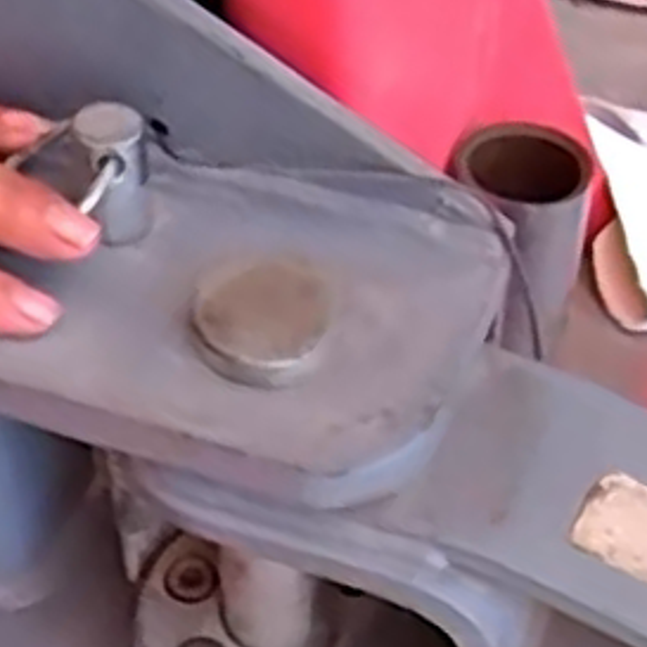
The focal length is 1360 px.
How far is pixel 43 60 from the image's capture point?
0.442 m

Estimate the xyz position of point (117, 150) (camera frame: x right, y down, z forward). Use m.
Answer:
(-0.060, -0.051, 0.407)

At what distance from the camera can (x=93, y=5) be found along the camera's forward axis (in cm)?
41.8

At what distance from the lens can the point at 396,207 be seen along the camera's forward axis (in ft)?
1.390

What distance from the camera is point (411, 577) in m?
0.371

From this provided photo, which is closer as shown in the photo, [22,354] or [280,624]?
[22,354]

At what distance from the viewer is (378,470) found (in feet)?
1.199

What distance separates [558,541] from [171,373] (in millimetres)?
118

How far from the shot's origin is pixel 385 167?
42.0 cm

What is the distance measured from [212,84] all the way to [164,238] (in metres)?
0.050

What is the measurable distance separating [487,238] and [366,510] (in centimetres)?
10.0

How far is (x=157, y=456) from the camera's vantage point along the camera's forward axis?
0.376m

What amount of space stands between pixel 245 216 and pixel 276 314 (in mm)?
58

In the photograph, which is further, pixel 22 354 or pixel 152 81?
pixel 152 81

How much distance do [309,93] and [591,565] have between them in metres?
0.164

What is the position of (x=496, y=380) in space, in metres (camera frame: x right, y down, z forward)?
(0.053, 0.017, 0.415)

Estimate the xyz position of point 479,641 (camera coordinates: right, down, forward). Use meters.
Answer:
(0.043, 0.088, 0.374)

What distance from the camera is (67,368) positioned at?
0.384m

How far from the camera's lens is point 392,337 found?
399 millimetres

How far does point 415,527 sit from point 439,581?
1.6 cm

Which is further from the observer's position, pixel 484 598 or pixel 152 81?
pixel 152 81
